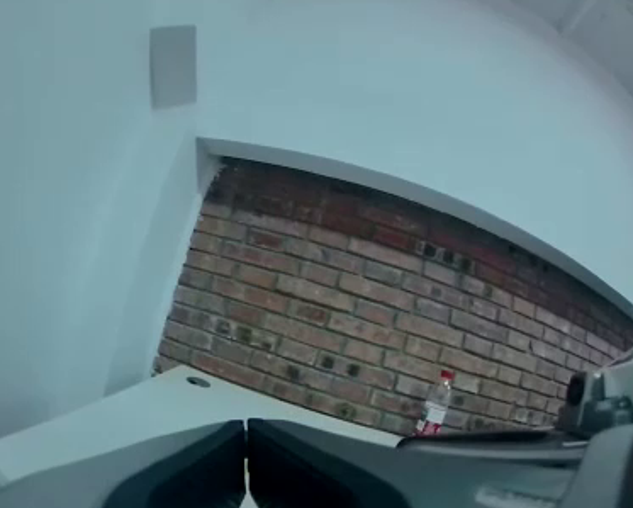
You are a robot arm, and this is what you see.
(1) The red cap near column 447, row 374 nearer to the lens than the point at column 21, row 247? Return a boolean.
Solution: false
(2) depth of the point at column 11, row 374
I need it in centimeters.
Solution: ~24.0 cm
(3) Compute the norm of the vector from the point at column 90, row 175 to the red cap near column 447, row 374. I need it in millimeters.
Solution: ~1036 mm
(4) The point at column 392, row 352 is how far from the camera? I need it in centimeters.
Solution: ~73.3 cm
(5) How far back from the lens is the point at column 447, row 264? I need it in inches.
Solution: ~32.4 in
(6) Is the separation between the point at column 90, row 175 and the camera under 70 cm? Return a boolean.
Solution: true
